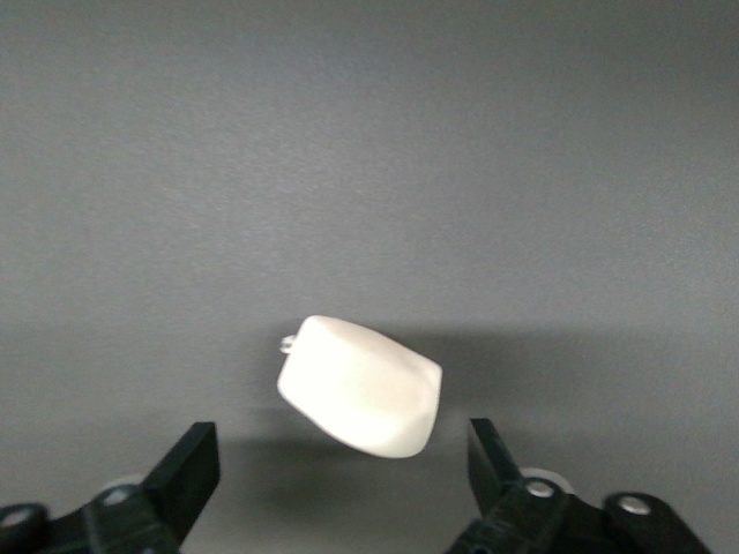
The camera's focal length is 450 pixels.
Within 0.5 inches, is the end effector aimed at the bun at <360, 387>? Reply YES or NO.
NO.

